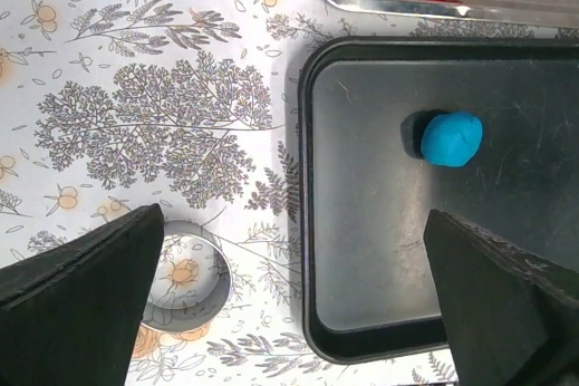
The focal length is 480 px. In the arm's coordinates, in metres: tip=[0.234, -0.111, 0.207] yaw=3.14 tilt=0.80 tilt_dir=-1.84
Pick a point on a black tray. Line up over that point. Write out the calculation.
Black tray: at (567, 182)
Going straight down, the gripper lands at: (221, 159)
Gap right in the image ~ 0.300 m
Gap up in the image ~ -0.026 m
Image right, in the arm's axes = (cos(yaw), sin(yaw)) = (cos(3.14), sin(3.14)) = (-1.000, 0.002)
Image up, in the arm's axes = (-sin(yaw), cos(yaw)) = (-0.002, -1.000)
Move = gap right * image right + gap up * image up = 0.300 * (-1.000, 0.002) + (-0.026) * (-0.002, -1.000) = (-0.300, 0.027) m
Target = tip + move = (0.234, -0.111) + (-0.300, 0.027) = (-0.066, -0.084) m
Distance to move = sqrt((-0.300)**2 + 0.027**2) = 0.301 m
Lined up before moving (within 0.02 m)? 0.301 >= 0.02, so no
